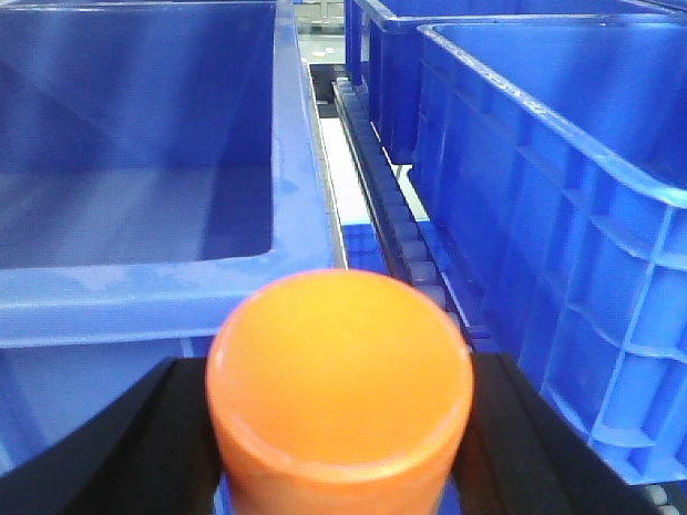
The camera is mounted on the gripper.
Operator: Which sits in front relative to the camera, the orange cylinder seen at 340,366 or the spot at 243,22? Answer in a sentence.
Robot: It's the orange cylinder seen at 340,366.
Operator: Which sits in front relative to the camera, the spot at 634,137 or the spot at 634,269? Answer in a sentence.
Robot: It's the spot at 634,269.
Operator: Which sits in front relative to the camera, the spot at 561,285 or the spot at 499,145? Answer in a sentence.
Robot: It's the spot at 561,285.
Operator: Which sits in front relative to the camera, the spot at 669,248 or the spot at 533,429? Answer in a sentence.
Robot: It's the spot at 533,429.
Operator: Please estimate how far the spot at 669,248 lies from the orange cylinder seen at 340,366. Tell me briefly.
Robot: About 181 millimetres apart.
